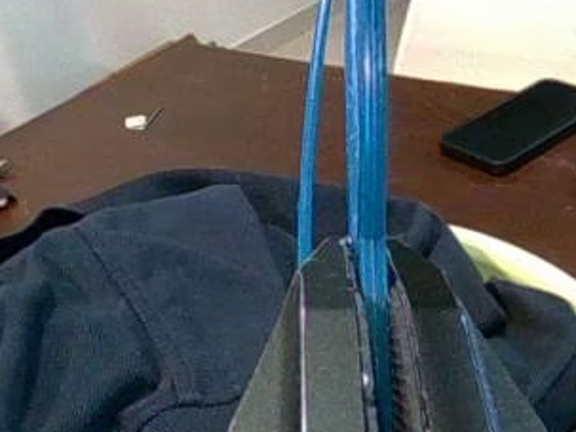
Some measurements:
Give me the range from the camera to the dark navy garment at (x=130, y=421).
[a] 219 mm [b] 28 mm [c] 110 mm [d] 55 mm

a

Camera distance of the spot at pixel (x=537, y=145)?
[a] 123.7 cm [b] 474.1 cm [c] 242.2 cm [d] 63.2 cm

d

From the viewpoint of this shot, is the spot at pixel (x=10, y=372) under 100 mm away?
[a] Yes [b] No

b

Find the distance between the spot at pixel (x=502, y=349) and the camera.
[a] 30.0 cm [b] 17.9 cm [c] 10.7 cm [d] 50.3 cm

a

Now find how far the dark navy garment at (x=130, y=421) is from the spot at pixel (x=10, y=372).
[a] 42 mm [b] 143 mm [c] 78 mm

a

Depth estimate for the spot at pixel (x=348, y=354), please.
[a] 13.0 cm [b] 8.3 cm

b

